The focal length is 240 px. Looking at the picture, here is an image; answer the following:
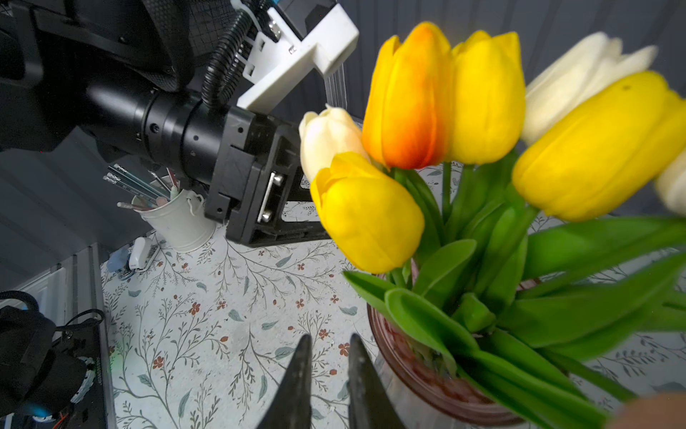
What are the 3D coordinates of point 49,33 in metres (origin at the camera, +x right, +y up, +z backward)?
(-0.147, 0.086, -0.125)

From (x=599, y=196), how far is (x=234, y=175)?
15.3cm

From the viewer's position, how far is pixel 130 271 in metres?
0.470

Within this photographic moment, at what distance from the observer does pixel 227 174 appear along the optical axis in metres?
0.134

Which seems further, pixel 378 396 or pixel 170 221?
pixel 170 221

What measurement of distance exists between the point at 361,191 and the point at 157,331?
45.0 cm

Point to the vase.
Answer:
(427,374)

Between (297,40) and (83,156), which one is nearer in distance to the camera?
(297,40)

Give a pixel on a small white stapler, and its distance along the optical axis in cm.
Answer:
(142, 252), 46.3 cm

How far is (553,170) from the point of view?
81 millimetres

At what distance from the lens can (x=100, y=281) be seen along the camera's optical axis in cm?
47.0

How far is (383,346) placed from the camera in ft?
0.489

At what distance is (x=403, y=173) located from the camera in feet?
0.370

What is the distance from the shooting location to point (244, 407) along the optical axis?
296 mm

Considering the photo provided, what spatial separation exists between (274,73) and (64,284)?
64.3 cm

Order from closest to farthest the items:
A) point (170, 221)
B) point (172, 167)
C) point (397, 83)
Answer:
point (397, 83), point (172, 167), point (170, 221)

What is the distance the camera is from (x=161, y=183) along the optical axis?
17.49 inches

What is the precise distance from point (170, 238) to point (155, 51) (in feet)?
1.317

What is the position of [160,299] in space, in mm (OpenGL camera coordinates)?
(-299, -145, -419)
